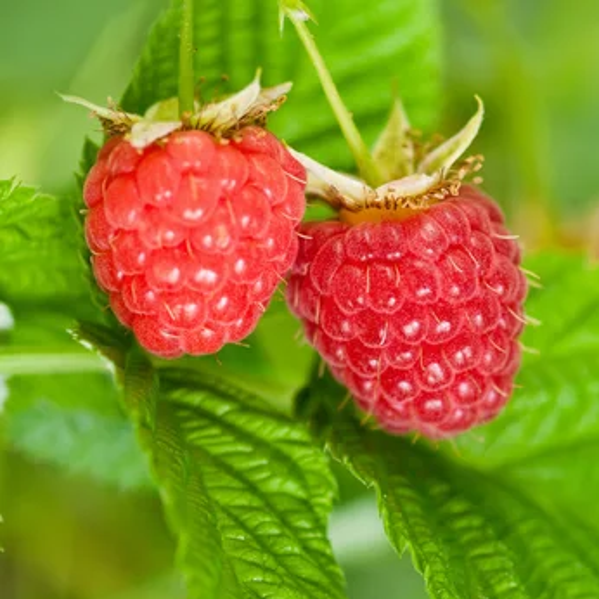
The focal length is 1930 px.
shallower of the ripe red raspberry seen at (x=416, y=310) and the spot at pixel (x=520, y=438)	the ripe red raspberry seen at (x=416, y=310)
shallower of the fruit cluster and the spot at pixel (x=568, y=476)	the fruit cluster
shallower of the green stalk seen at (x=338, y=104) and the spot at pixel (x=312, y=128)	the green stalk seen at (x=338, y=104)
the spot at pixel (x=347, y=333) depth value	156 millimeters
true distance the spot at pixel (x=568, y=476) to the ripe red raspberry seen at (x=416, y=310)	35 millimeters
